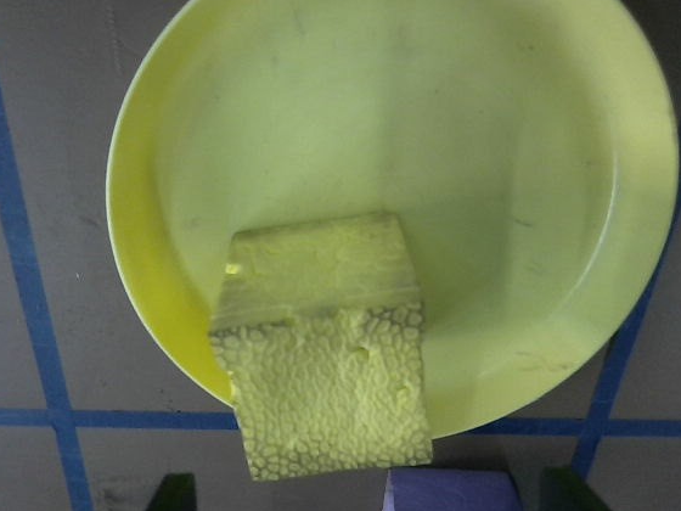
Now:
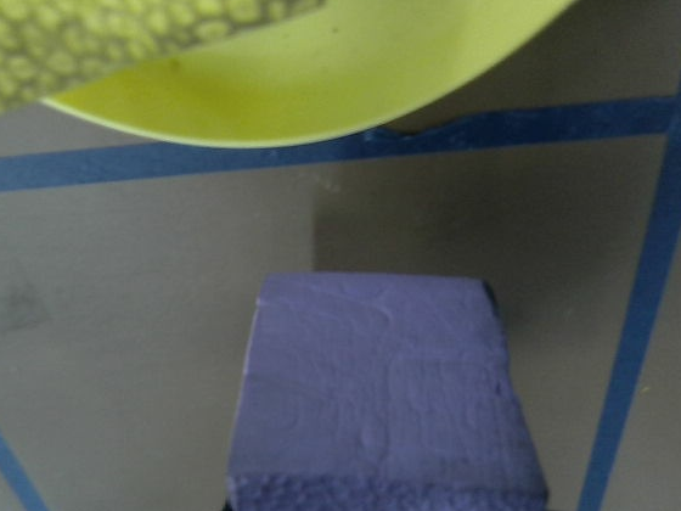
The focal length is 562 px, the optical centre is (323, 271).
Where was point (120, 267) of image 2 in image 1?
[237, 475]
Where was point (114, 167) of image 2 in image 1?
hidden
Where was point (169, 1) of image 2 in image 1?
[372, 456]
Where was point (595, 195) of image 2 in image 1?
[536, 462]
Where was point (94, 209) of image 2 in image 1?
[231, 443]
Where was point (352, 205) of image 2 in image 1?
hidden
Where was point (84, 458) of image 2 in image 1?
out of view
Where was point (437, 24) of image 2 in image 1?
[461, 389]
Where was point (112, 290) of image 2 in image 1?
[226, 487]
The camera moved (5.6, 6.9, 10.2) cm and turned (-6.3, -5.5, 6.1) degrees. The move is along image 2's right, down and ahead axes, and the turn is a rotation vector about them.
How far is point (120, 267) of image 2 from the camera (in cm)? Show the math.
Match in image 1: (237, 475)
Lens distortion: small
Without the rotation = (237, 475) rotated by (6.3, 5.5, -6.1) degrees = (311, 411)
Shift in x = 311 - 120 = 191 px
Pixels from centre = 311 - 323 = -12 px
Depth = (focal length · move right - pixels from centre · move ahead) / shift = (562 · 5.6 - (-12) · 10.2) / 191 = (3147.2 - (-122.4)) / 191 = 3269.6 / 191 = 17.1 cm
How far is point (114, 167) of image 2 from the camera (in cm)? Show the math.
Match in image 1: hidden, so can't triangulate
Depth by eye ≈ 15.3 cm
